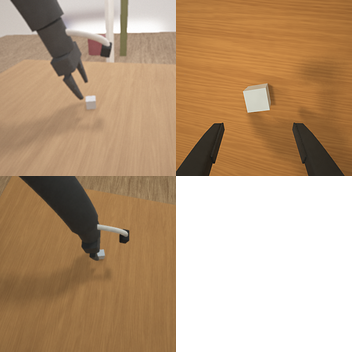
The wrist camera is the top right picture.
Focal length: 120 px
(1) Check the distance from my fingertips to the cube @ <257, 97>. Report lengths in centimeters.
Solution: approx 3.7 centimeters
